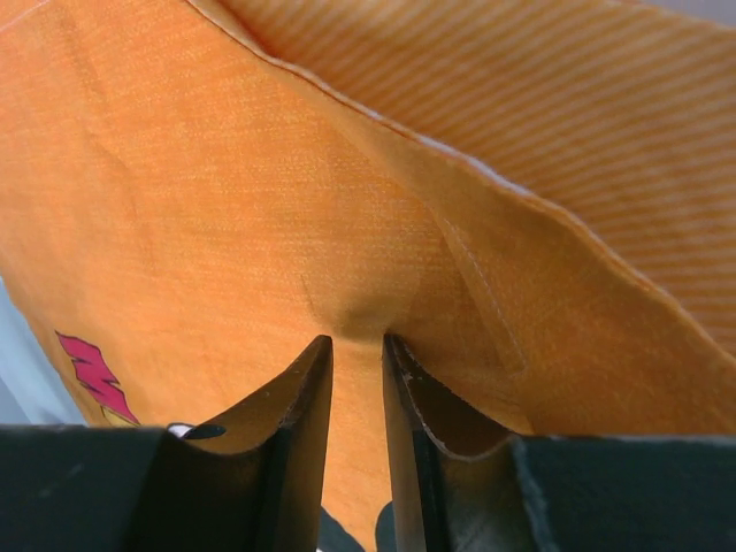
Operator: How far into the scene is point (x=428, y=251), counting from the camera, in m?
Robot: approximately 0.13 meters
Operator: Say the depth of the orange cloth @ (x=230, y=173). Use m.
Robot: approximately 0.16 meters
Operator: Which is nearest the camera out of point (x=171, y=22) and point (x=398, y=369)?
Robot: point (x=398, y=369)
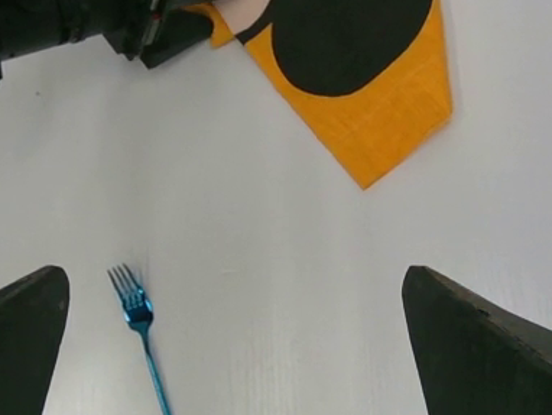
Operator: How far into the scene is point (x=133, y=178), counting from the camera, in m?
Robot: approximately 0.50 meters
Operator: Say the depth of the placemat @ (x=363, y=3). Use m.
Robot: approximately 0.49 meters
